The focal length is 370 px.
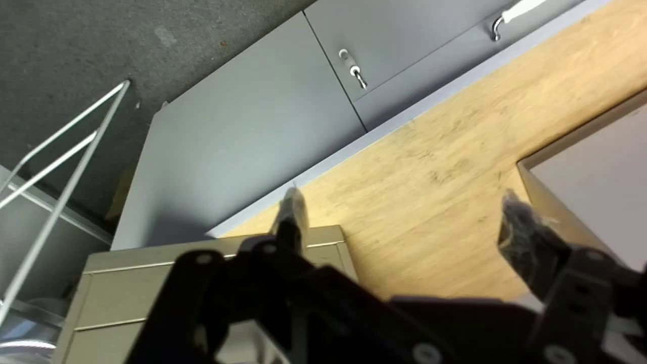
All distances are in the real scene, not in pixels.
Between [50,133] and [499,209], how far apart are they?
1.39 meters

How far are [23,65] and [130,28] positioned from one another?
1.133 feet

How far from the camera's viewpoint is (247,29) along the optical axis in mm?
1175

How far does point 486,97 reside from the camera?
0.49m

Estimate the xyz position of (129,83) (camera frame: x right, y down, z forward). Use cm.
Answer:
(-63.8, -32.2, 120.4)

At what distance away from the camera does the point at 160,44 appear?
115.9 centimetres

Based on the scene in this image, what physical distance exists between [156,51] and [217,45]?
188 mm

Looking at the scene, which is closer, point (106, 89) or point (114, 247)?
point (114, 247)

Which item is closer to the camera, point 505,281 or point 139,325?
point 139,325

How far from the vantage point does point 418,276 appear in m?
0.71

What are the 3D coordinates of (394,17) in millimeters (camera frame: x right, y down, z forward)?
(131, -321, 721)

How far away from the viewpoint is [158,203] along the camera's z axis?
0.71m

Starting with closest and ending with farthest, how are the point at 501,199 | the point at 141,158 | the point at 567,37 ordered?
1. the point at 567,37
2. the point at 501,199
3. the point at 141,158

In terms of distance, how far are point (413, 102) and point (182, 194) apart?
0.45m

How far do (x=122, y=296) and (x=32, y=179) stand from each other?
3.559 feet

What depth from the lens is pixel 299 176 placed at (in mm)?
520

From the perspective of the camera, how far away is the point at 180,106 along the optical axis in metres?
1.04

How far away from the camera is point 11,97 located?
1165 millimetres

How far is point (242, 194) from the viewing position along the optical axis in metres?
0.60

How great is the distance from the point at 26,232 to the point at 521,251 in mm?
1495

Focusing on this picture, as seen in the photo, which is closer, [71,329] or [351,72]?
[71,329]

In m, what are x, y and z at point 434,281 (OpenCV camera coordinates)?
(0.215, 0.197, 0.735)

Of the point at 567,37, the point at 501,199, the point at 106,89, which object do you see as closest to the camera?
the point at 567,37
